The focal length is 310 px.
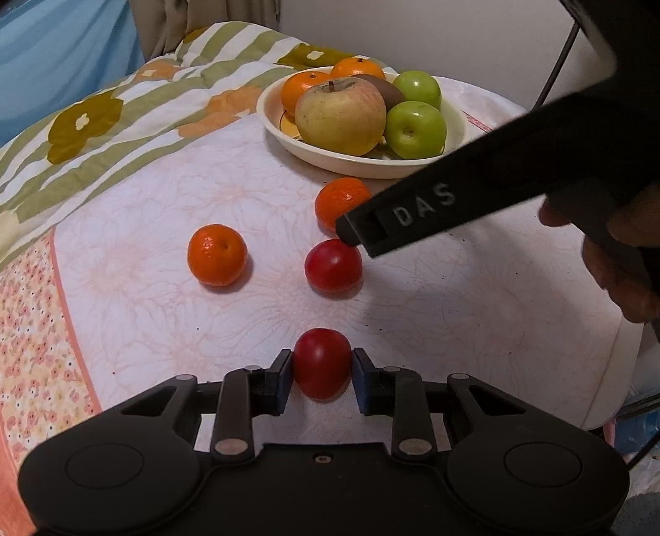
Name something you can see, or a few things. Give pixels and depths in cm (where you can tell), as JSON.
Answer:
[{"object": "dark cable", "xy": [560, 59]}, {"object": "large apple", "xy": [341, 115], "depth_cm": 20.3}, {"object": "red fruit", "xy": [322, 362], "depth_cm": 13.4}, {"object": "cream bowl", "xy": [456, 138]}]

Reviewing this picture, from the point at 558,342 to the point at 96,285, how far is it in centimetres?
33.8

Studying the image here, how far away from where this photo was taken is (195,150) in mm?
263

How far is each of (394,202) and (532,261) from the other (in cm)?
19.0

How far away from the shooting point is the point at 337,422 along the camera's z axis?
14.8cm

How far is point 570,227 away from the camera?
0.795ft

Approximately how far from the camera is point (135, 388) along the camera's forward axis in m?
0.148

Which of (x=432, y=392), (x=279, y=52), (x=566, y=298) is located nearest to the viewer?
(x=432, y=392)

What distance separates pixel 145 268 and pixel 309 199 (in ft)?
0.430

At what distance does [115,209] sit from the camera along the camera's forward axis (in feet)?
0.730

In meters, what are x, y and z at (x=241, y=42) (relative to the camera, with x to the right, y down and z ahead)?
(-0.289, -0.761, 0.814)

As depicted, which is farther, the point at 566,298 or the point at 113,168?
the point at 113,168

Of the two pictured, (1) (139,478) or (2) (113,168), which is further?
(2) (113,168)

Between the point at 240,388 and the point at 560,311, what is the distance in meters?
0.228

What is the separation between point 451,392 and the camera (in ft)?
0.298

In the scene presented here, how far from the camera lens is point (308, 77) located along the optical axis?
0.255 metres

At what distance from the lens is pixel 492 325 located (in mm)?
182

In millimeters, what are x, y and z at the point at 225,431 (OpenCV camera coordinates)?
(-25, 39, 64)
